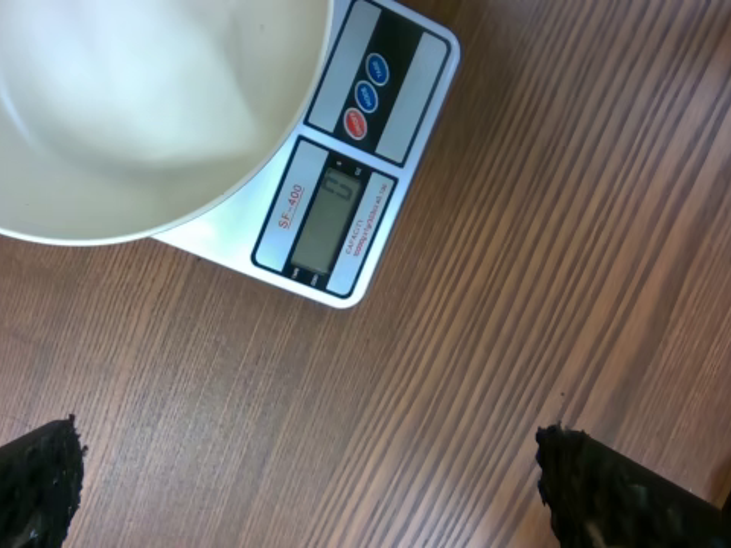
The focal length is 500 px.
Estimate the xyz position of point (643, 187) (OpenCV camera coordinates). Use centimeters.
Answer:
(15.7, -4.9, 29.3)

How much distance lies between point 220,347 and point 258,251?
63 mm

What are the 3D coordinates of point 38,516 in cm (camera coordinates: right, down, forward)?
(-5.5, 4.1, 7.8)

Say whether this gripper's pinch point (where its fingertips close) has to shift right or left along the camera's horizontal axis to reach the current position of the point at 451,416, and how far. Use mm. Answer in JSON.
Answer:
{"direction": "right", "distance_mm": 58}

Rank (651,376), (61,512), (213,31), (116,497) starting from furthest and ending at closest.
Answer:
(651,376) > (116,497) > (213,31) > (61,512)

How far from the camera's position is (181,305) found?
262mm

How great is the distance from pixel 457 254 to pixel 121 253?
18.4cm

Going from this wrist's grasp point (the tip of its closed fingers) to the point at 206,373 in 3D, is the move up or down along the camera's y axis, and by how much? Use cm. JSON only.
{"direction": "down", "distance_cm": 2.1}

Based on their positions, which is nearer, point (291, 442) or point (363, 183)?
point (363, 183)

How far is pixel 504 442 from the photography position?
0.298 meters

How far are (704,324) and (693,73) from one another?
14.4 centimetres

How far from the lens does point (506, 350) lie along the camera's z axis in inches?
11.48

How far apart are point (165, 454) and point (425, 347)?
15.9 centimetres

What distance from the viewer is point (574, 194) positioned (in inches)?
11.32

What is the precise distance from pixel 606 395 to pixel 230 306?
0.226 meters

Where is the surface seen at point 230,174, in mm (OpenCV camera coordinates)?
(-54, -40, 194)

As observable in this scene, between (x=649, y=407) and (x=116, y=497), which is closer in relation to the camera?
(x=116, y=497)

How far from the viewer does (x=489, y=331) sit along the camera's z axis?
0.289m

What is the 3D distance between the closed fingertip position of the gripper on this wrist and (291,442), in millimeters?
198

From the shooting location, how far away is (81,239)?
0.153 meters

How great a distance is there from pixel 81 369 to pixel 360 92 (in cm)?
21.0

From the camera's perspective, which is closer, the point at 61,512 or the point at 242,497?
the point at 61,512

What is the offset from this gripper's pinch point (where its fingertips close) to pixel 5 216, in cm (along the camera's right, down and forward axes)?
(-11.5, -5.4, 6.4)

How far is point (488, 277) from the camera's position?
285 millimetres

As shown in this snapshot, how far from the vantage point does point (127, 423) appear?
0.265 m

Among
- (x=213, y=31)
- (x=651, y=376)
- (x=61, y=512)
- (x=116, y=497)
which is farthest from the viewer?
(x=651, y=376)

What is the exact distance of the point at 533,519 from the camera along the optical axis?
306 mm
